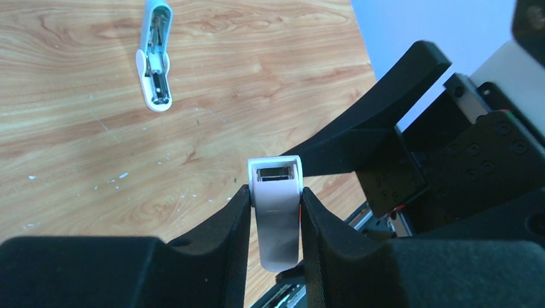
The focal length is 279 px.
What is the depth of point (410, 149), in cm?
16.7
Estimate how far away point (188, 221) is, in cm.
31.7
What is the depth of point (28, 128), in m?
0.238
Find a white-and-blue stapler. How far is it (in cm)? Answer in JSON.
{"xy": [154, 58], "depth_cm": 29.7}
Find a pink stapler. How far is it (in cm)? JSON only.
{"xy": [278, 218], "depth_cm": 13.7}
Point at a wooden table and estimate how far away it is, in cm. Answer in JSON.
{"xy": [257, 77], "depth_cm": 41.8}
